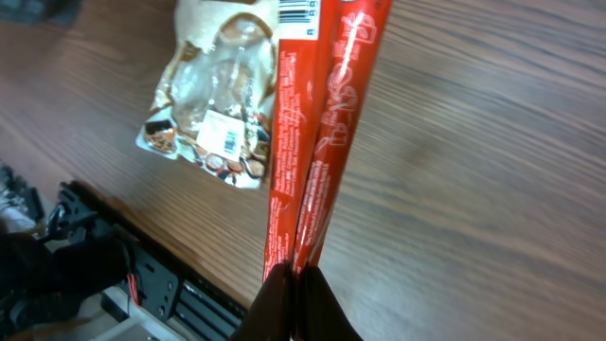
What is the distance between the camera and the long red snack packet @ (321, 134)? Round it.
8 cm.
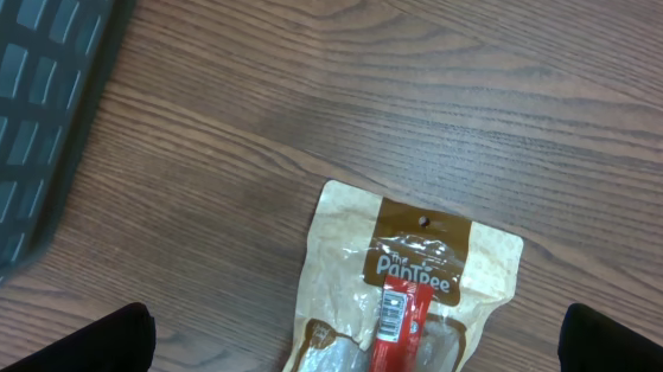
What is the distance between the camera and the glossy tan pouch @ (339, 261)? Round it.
27 cm.
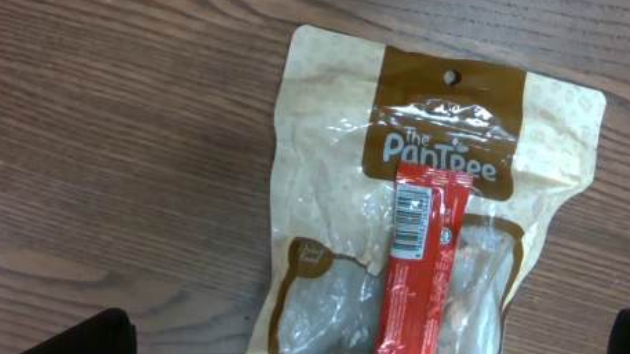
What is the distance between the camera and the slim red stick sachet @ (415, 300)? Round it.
20 cm.
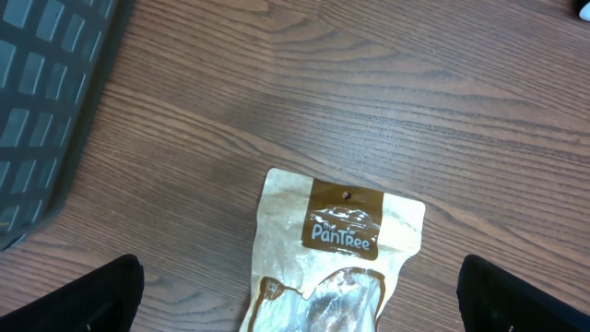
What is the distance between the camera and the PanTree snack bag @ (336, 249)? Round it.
26 cm.
